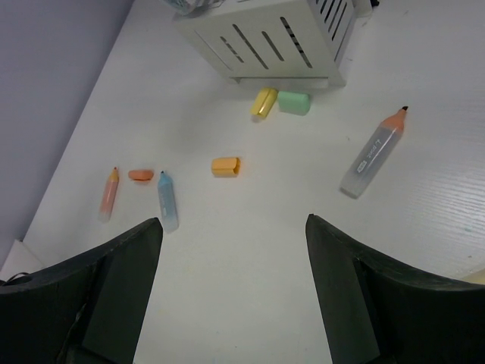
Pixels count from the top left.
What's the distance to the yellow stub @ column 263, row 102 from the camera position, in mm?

396

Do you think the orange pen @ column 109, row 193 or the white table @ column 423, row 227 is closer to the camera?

white table

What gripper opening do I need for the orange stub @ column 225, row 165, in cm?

2.5

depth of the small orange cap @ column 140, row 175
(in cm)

49.2

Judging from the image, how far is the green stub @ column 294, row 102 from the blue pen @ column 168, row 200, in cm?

22.6

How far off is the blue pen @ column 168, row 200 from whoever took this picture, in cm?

44.3

